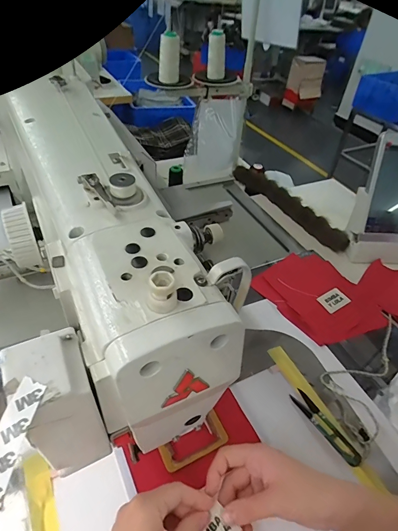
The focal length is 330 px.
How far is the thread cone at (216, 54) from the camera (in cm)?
84.1
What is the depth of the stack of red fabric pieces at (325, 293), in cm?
59.1
